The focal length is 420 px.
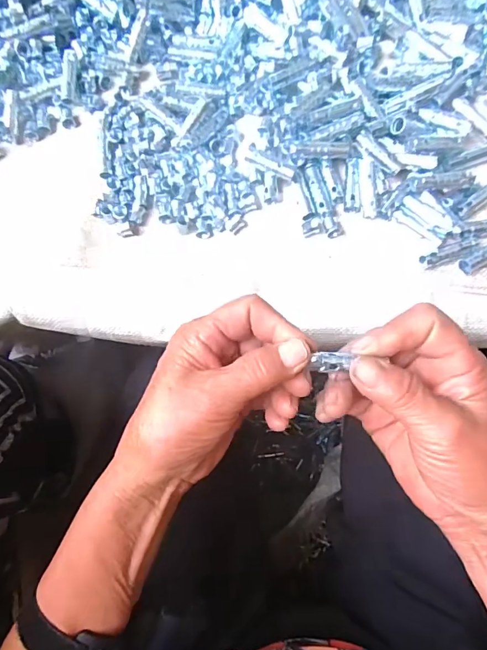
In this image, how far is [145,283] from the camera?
0.334m

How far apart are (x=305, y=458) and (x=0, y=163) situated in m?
0.521

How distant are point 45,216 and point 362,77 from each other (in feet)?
0.882

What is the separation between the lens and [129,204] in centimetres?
33.7

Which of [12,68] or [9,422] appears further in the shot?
[12,68]

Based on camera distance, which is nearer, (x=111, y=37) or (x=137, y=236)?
(x=137, y=236)

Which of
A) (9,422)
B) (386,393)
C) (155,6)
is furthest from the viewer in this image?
(155,6)

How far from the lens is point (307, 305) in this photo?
32.0 centimetres

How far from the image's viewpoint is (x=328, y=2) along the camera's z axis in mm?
352

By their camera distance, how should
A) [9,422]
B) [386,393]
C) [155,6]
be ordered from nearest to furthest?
[386,393] → [9,422] → [155,6]

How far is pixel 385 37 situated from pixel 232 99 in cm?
12.8

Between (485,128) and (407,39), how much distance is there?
9.0 cm

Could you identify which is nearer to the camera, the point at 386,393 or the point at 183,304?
the point at 386,393

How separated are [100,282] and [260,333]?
0.526ft

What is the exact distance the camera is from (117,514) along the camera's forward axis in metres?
0.218

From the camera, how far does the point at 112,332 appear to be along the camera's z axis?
13.07 inches

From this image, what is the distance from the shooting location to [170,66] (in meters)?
0.371

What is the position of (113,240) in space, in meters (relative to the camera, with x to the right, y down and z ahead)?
(-0.106, -0.065, 0.337)

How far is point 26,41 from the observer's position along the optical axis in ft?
1.159

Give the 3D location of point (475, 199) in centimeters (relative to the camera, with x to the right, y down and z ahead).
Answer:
(16.2, -8.5, 32.9)

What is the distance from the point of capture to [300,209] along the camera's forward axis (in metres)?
0.335

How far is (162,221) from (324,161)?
0.130 m

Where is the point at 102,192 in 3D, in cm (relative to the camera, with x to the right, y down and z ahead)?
(-11.3, -10.2, 33.8)
